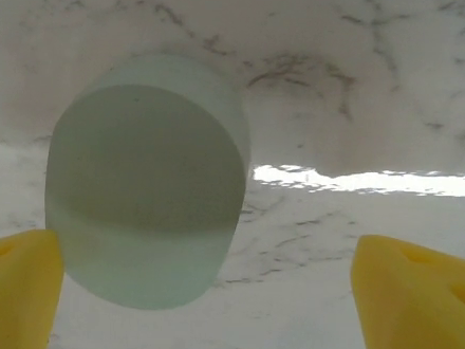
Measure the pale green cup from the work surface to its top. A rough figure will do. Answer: ~3 centimeters
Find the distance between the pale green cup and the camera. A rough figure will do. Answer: ~8 centimeters
